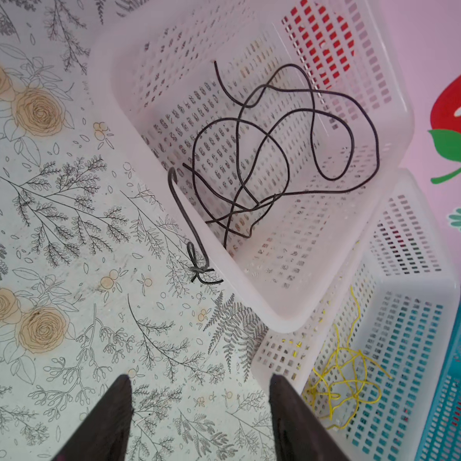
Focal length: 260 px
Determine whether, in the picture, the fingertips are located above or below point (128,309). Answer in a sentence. In the picture, the fingertips are below point (128,309).
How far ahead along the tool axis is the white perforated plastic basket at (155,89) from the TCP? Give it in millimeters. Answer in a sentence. The along-axis distance from the fingertips to the white perforated plastic basket at (155,89) works out to 223 millimeters.
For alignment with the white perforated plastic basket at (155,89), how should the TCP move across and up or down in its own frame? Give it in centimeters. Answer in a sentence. The sideways and vertical offset from the gripper's axis to the white perforated plastic basket at (155,89) is 4 centimeters left and 10 centimeters up.
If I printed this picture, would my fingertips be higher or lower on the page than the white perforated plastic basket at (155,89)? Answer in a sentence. In the picture, the fingertips appear lower than the white perforated plastic basket at (155,89).
